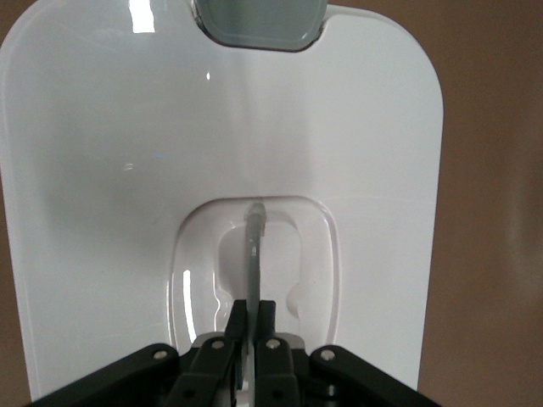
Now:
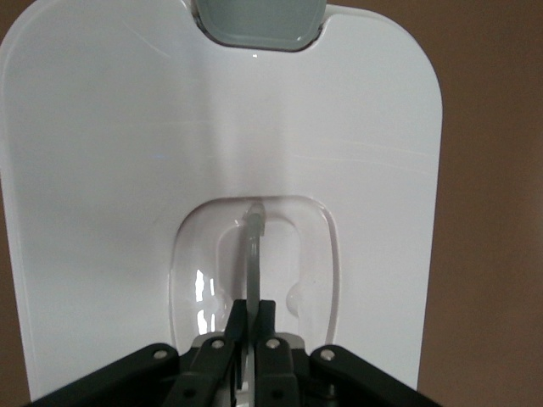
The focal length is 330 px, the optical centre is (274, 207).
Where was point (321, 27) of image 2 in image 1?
moved
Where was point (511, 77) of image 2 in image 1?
[480, 108]
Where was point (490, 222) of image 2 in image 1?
[461, 239]
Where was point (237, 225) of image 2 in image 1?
moved
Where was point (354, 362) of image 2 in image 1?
on the gripper
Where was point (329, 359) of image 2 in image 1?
on the gripper
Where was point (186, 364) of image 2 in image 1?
on the gripper
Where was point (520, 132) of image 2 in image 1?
[491, 158]
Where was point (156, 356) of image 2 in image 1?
on the gripper
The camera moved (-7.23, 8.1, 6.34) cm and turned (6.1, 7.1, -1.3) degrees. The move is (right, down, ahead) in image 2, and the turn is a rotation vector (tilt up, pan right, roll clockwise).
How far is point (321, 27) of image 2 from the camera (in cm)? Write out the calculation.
In image 1: it moved, so can't triangulate
Estimated depth ≈ 18.9 cm
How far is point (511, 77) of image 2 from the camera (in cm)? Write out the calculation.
In image 1: (480, 108)
Lens distortion: small
With the camera's turn undone = (480, 108) rotated by (-6.1, -7.1, 1.3) degrees = (425, 154)
Shift in x = 425 − 511 = -86 px
Pixels from centre = 425 − 274 = 151 px
Depth = (focal length × move right − pixels from centre × move ahead) ÷ shift = (330 × (-7.23) − 151 × 6.34) ÷ (-86) = (-2385.9 − 957.34) ÷ (-86) = -3343.24 ÷ (-86) = 38.9 cm
